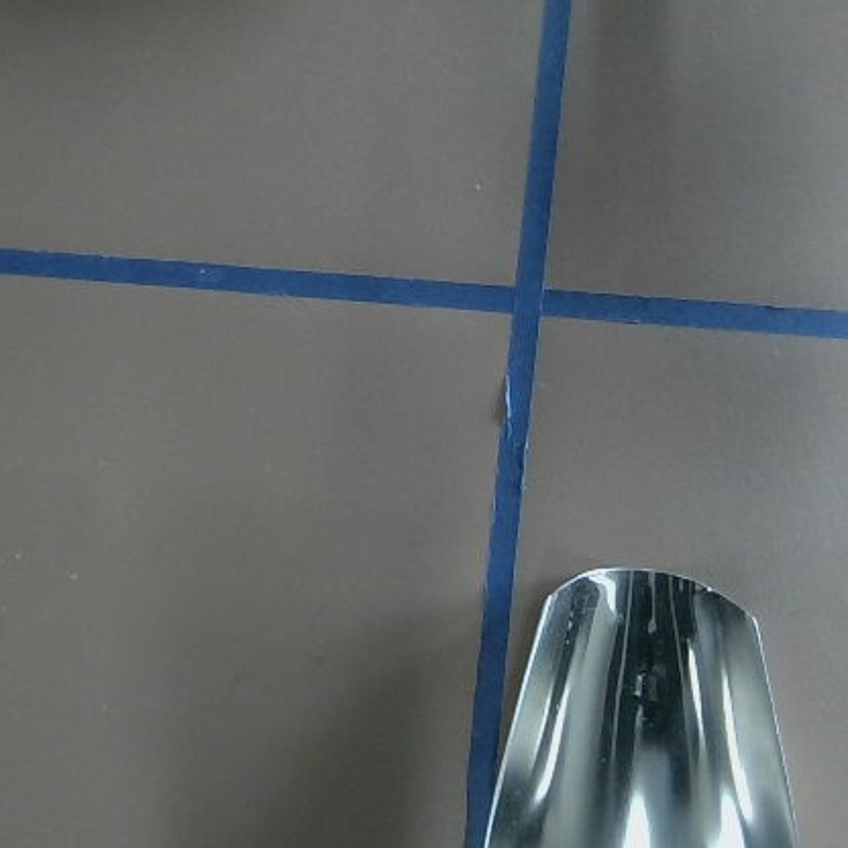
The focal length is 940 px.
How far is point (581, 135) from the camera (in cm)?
35.3
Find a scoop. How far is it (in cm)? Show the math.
Location: (639, 783)
Edges: (498, 773), (785, 773)
Apparent size = 785 - 498 = 287 px
Real size ≈ 9.4 cm
Depth = focal length · real size / apparent size = 940 · 9.4 / 287 = 30.8 cm
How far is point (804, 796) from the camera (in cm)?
32.8
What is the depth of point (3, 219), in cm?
36.9
